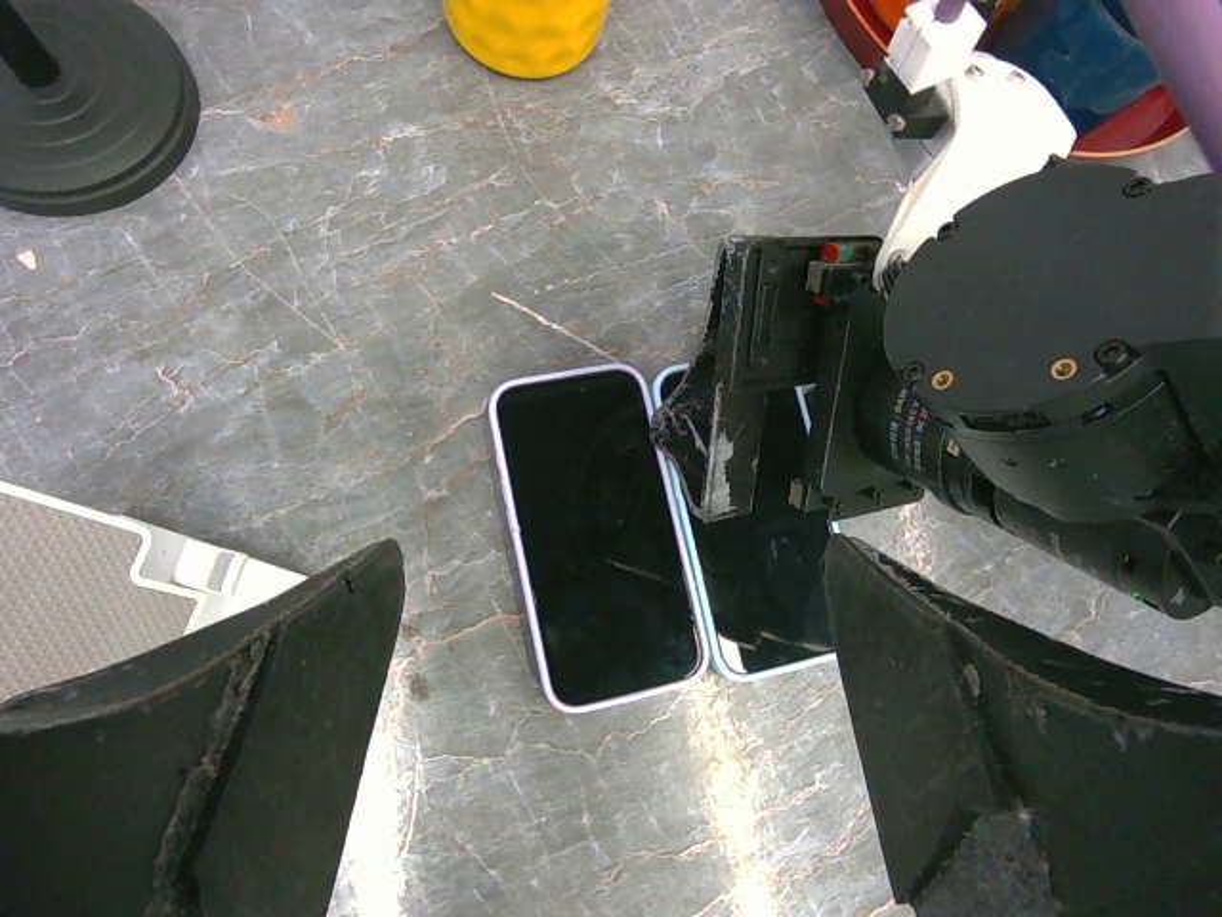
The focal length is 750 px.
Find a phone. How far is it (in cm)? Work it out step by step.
Location: (608, 587)
Edge pixels: (565, 372), (630, 698)
Apparent size = √((630 − 565)² + (698 − 372)²) = 332 px
True size ≈ 14.9 cm
Depth = focal length × true size / apparent size = 750 × 14.9 / 332 = 33.7 cm
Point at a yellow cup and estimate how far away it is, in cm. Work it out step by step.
Location: (531, 39)
Edge pixels: (457, 39), (596, 39)
Apparent size = 596 − 457 = 139 px
True size ≈ 7.0 cm
Depth = focal length × true size / apparent size = 750 × 7.0 / 139 = 37.8 cm
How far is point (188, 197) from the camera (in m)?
0.341
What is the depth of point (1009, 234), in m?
0.151
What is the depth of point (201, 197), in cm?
34.3
